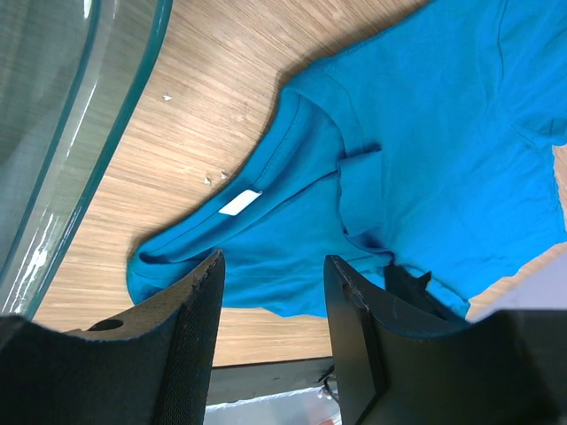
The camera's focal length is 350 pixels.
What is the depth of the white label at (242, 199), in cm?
24.6
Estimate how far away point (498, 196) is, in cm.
39.2
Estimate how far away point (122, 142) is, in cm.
18.2
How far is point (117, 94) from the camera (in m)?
0.164
